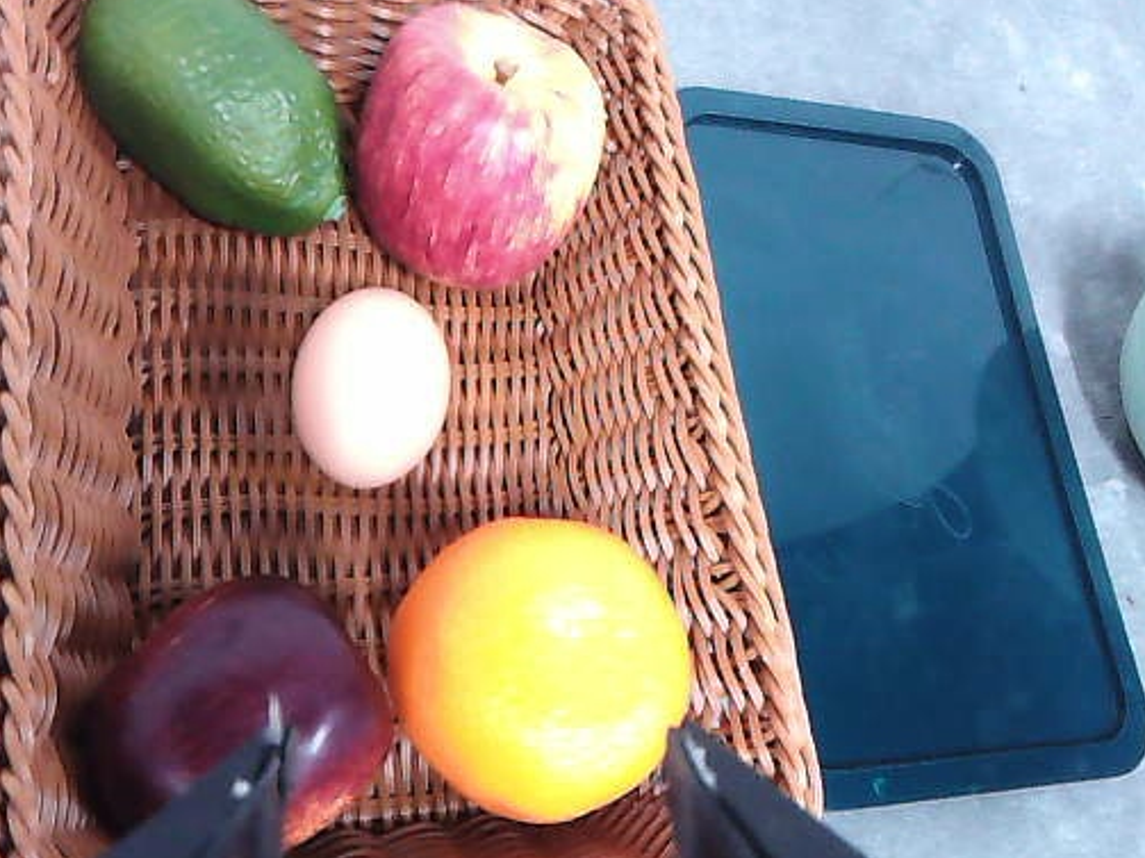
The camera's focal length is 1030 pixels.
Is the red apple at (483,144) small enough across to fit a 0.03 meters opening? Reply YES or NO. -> NO
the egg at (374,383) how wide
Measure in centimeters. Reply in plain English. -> In reality, the egg at (374,383) is 4.3 centimeters wide.
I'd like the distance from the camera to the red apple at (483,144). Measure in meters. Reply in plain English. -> The range from the camera to the red apple at (483,144) is 0.277 meters.
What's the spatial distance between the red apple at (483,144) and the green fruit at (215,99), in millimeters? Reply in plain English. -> distance from the red apple at (483,144) to the green fruit at (215,99) is roughly 72 millimeters
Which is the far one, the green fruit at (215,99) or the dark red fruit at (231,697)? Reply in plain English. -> Between the green fruit at (215,99) and the dark red fruit at (231,697), the one lying at greater depth is the green fruit.
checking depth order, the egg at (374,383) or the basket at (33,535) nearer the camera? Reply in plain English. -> Of the egg at (374,383) and the basket at (33,535), nearest the camera position is the basket.
